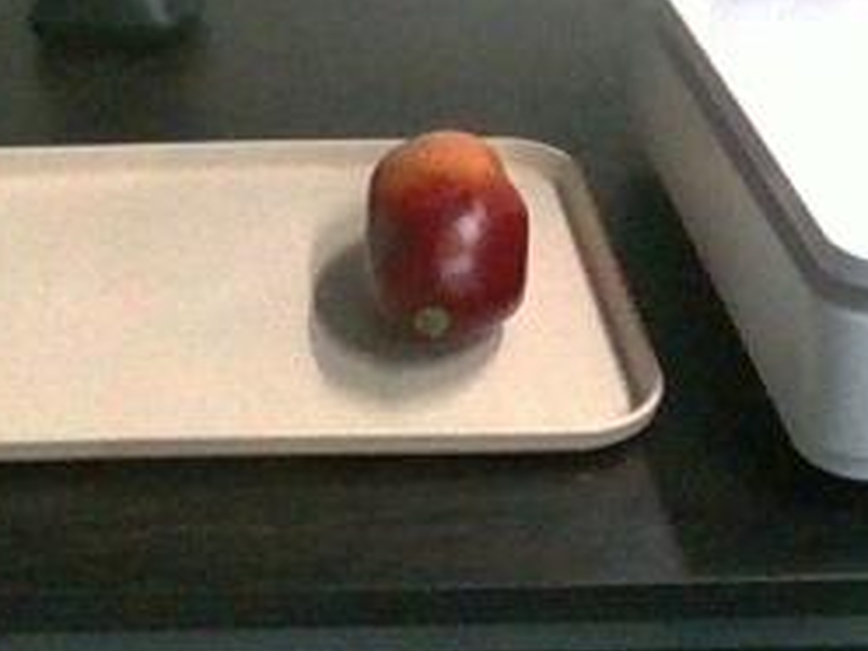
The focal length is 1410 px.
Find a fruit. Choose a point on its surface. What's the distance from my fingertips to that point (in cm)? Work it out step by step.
Where the fingertips would meet: pixel (447, 593), depth ~ 10.0 cm
Fruit: pixel (442, 236), depth ~ 48.0 cm
Ahead = object depth - fingertip depth = 48.0 - 10.0 = 38.0 cm
Right of the fingertips ~ 3.1 cm
Down from the fingertips ~ -3.6 cm
Straight-line distance = sqrt(ahead**2 + right**2 + down**2) = sqrt(38.0**2 + 3.1**2 + (-3.6)**2) = 38.3 cm
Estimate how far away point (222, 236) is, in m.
0.582
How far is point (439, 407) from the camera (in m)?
0.473
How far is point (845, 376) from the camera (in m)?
0.400
